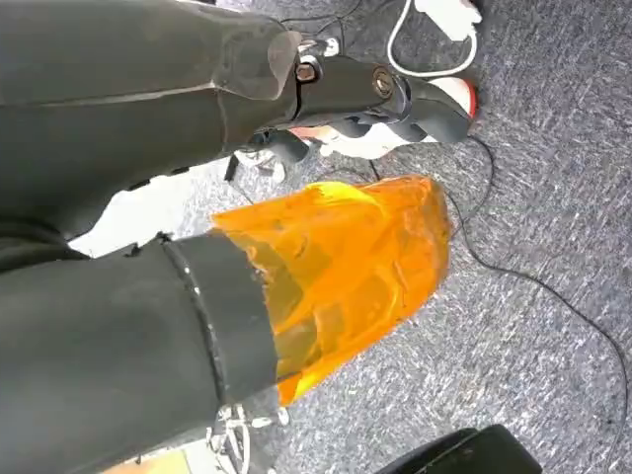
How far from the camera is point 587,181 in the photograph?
1.625 feet

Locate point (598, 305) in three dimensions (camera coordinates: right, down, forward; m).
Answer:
(0.350, 0.085, 0.485)

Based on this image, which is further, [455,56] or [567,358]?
[455,56]

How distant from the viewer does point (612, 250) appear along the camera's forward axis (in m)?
0.472

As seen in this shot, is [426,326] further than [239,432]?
No

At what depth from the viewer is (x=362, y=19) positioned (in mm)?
823

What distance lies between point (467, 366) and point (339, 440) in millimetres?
385

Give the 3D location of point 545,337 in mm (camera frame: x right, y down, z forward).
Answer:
(312, 137, 541)

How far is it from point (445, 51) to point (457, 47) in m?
0.023

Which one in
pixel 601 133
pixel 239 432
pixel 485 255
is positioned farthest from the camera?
pixel 239 432

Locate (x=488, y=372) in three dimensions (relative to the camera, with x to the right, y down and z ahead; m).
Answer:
(0.260, 0.206, 0.612)

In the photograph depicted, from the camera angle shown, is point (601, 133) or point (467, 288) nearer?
point (601, 133)

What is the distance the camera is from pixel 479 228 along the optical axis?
0.620m

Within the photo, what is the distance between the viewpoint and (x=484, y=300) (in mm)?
615

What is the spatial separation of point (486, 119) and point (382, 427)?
22.79 inches

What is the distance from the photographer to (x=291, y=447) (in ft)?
3.364

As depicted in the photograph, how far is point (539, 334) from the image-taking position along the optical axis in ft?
1.798

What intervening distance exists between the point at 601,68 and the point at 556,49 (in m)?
0.069

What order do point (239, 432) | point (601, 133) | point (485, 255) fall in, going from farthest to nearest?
1. point (239, 432)
2. point (485, 255)
3. point (601, 133)

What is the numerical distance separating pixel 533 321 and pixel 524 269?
73 millimetres

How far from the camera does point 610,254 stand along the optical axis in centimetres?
47.5

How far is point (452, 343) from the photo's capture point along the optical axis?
0.663 metres

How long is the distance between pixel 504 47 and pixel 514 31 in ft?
0.083
